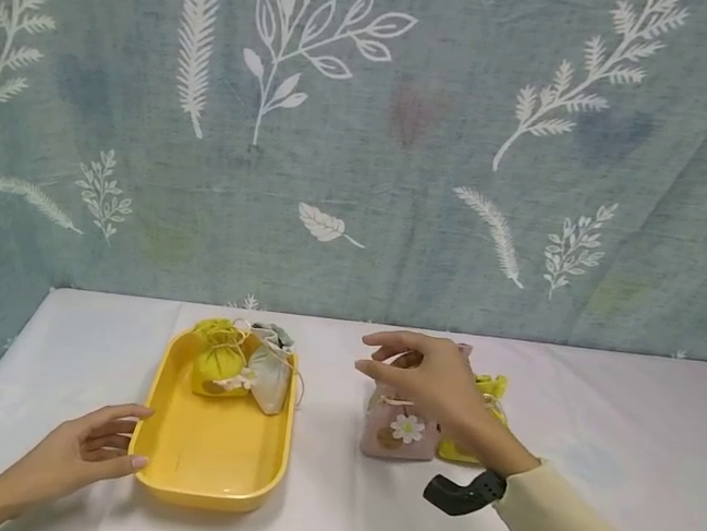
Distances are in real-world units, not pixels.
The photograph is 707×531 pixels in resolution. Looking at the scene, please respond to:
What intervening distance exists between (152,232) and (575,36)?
21.72 inches

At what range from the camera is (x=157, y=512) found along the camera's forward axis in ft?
1.662

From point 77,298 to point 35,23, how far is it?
0.410m

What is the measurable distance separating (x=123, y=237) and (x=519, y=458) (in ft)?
1.897

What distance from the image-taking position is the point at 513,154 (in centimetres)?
67.6

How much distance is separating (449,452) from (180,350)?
34.3 centimetres

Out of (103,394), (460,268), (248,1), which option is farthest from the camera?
(460,268)

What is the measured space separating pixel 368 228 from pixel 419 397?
30.5cm

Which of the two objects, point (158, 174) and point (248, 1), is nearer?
point (248, 1)

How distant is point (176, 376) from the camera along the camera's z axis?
62.0 centimetres

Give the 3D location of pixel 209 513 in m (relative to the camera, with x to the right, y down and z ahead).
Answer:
(-0.149, 0.289, 0.518)

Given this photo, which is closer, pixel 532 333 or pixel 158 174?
pixel 158 174

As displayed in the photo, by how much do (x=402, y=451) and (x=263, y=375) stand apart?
18.7 centimetres

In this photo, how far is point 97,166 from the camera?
656mm

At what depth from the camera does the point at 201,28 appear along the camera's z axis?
1.868 feet

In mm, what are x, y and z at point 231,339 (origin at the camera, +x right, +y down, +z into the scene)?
(-144, 97, 610)

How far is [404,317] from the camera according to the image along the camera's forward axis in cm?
80.4

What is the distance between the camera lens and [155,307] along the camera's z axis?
77.1 centimetres

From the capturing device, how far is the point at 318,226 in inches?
28.32

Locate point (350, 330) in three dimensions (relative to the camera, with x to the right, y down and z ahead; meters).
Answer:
(-0.005, 0.108, 0.801)

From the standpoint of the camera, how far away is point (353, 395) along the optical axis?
0.693 meters

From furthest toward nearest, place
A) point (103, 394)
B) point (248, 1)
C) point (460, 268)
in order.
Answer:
point (460, 268) > point (103, 394) > point (248, 1)

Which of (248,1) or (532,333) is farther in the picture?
(532,333)
